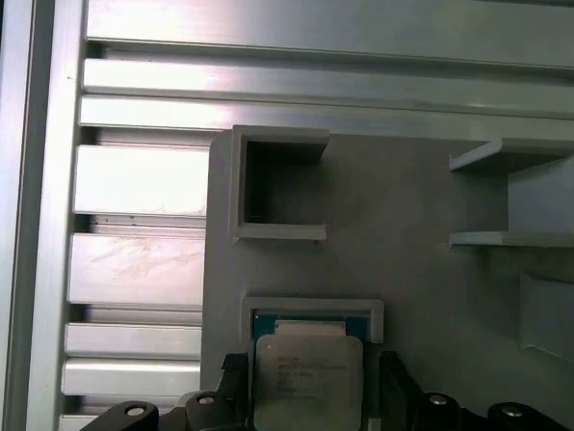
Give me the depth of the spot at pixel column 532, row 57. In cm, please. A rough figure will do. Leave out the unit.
18

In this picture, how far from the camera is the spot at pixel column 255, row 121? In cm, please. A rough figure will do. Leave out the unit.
18

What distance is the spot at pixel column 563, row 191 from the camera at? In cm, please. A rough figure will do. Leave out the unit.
14

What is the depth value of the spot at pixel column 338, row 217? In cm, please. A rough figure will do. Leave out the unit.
17

